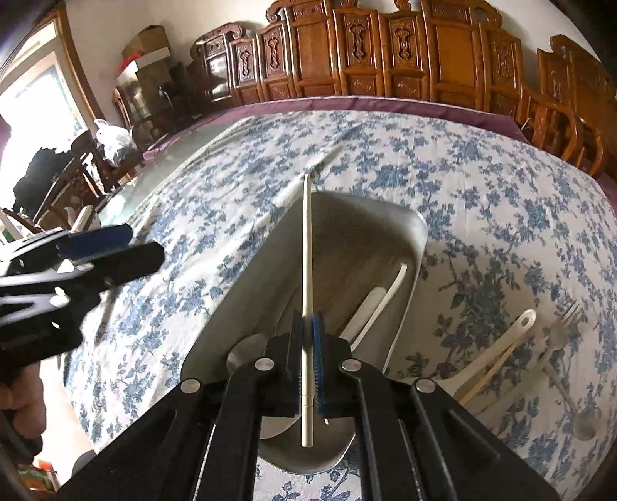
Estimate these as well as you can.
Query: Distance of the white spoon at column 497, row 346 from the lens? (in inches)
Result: 5.7 in
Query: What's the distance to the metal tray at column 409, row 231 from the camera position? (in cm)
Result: 19.4 cm
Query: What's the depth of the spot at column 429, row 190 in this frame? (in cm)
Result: 27.2 cm
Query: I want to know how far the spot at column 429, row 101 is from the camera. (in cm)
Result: 80.4 cm
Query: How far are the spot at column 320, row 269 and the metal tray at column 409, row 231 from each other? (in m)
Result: 0.091 m
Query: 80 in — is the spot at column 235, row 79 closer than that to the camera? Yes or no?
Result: Yes
